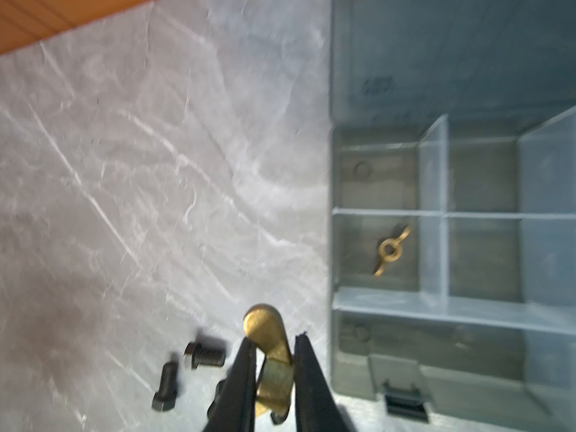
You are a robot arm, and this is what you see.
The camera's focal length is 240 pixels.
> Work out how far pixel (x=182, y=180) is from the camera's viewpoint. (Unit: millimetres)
281
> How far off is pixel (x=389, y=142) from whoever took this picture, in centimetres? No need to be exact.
22
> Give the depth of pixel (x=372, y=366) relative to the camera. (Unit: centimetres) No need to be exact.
22
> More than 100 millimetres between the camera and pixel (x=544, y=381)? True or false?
True
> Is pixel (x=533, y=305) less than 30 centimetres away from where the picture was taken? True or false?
True
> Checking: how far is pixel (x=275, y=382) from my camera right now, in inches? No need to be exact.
4
